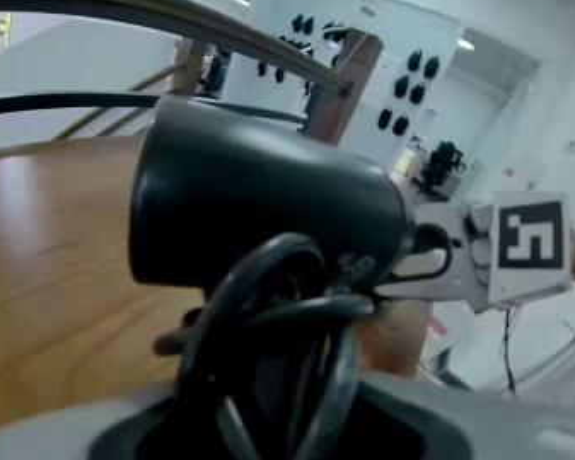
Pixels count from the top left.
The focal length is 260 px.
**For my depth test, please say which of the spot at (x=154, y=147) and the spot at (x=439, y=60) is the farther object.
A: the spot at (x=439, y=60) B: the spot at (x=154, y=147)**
A: the spot at (x=439, y=60)

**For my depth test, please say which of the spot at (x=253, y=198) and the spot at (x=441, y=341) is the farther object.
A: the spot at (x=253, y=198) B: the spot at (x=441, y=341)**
B: the spot at (x=441, y=341)

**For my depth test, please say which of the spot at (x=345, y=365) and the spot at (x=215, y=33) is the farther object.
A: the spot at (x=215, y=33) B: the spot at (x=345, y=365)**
A: the spot at (x=215, y=33)

